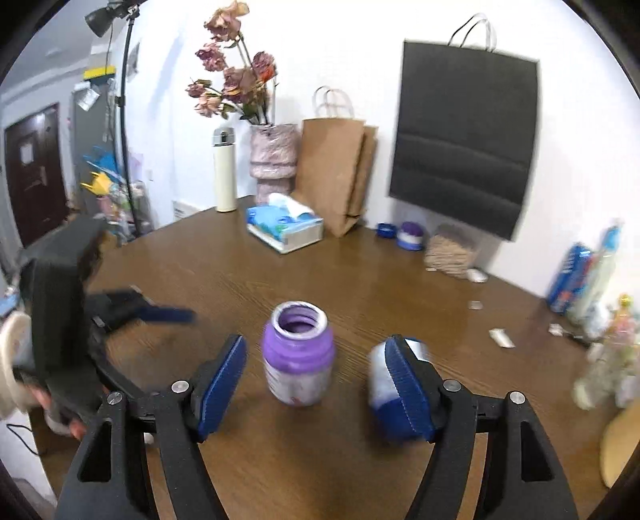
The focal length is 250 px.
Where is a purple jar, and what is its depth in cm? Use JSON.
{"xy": [299, 349], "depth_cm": 18.0}
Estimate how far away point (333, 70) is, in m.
0.449
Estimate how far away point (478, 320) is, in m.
0.335
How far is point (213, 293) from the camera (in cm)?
35.6
